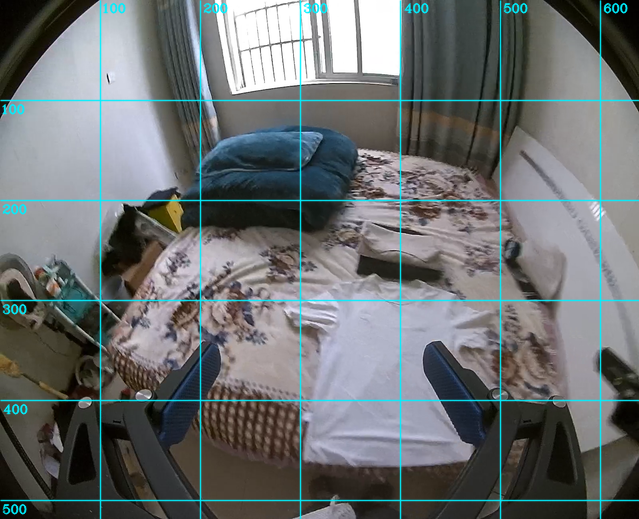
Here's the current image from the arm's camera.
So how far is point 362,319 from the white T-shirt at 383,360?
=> ~169 mm
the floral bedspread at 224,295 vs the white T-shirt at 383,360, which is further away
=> the floral bedspread
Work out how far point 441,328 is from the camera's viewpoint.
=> ~813 mm
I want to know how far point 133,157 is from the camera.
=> ~1444 mm
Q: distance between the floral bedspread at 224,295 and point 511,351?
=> ~1179 mm
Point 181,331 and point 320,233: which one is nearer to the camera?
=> point 181,331
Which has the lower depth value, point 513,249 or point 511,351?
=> point 511,351
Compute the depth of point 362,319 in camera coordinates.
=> ~857 mm
